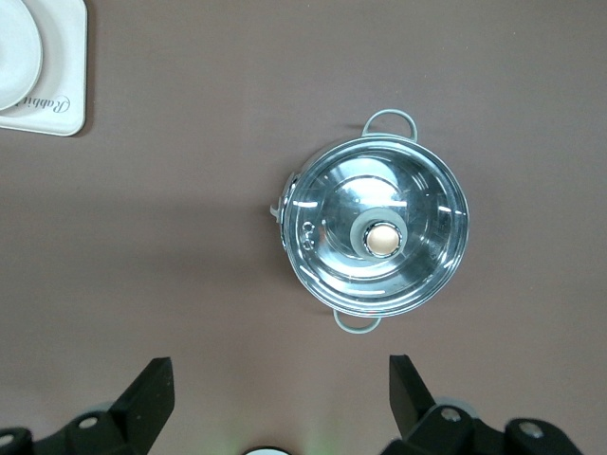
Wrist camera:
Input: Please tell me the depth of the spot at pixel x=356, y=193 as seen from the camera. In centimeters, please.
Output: 56.4
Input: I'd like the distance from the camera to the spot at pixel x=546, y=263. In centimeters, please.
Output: 61.5
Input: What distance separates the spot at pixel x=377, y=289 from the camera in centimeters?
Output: 53.8
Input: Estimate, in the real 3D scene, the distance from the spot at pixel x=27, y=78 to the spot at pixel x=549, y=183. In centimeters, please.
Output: 84.9
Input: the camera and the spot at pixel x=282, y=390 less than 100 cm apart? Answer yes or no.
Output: yes
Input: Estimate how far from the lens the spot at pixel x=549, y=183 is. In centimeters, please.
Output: 59.1
